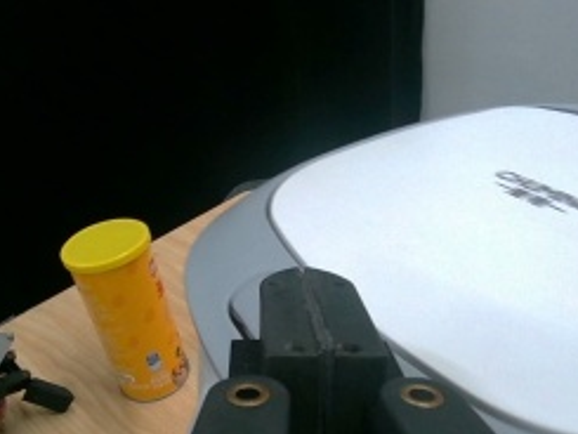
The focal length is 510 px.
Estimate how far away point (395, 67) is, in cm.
148.7
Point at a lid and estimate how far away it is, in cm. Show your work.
Pixel: (112, 241)
Edges: (62, 259), (147, 231)
Apparent size = √((147 - 62)² + (259 - 231)²) = 89 px
Physical size ≈ 6.8 cm
Distance = focal length · physical size / apparent size = 510 · 6.8 / 89 = 39.0 cm
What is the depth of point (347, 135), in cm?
160.8
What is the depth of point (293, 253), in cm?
16.3
